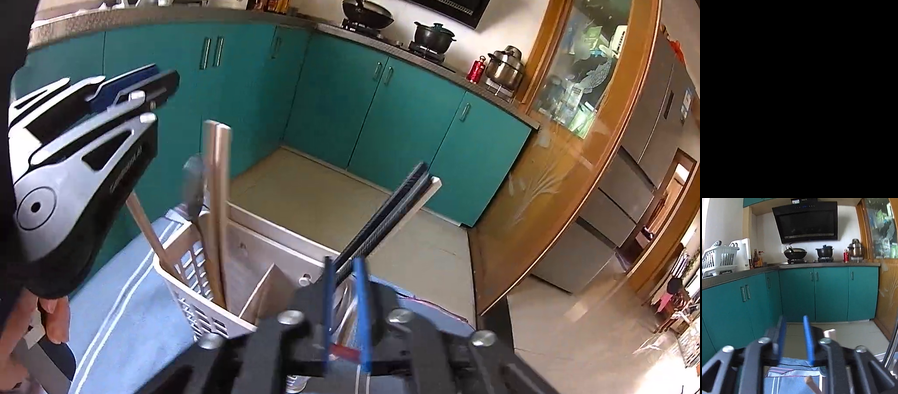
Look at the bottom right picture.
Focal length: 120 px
> What would the wok seen at x=795, y=253 measure tip to tip? Roughly is fine. Reply in plain English.
I'd put the wok seen at x=795, y=253 at 1 foot.
> i wonder if the wok seen at x=795, y=253 is wider than 0.8 feet
Write 1 for yes and 0 for no.
0
> Order the black pot seen at x=824, y=251 and the white dish rack seen at x=711, y=262 by distance to the camera: which is closest? Reply in plain English.
The white dish rack, by the look of it.
